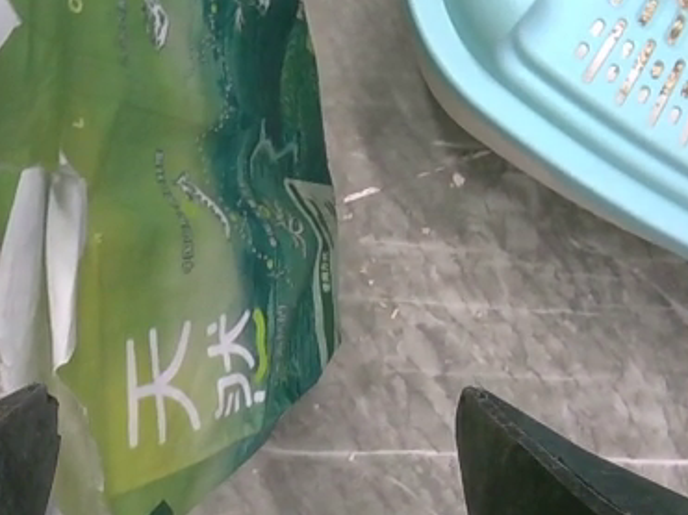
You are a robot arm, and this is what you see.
How far are the gripper fingertips from the litter box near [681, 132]?
[A] 61 cm [B] 36 cm [C] 104 cm [D] 21 cm
D
